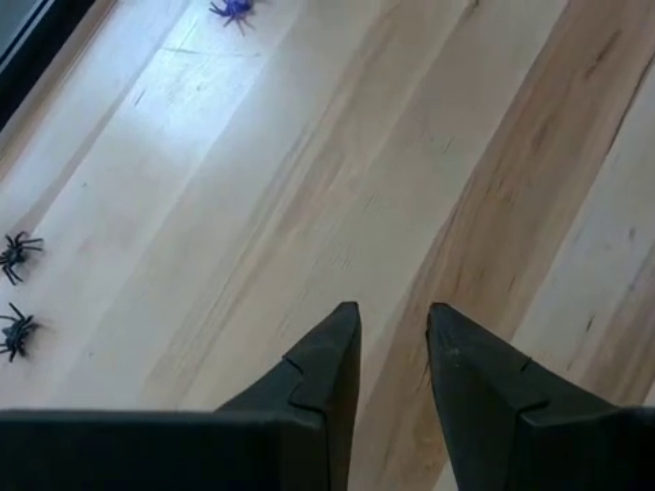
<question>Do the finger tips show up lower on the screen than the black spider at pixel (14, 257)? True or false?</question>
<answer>true</answer>
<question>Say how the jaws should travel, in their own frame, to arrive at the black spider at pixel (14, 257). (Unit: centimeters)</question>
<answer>21.6cm left, then 3.8cm down, then 14.7cm forward</answer>
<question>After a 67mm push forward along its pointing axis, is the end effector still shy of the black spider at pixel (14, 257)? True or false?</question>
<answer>true</answer>
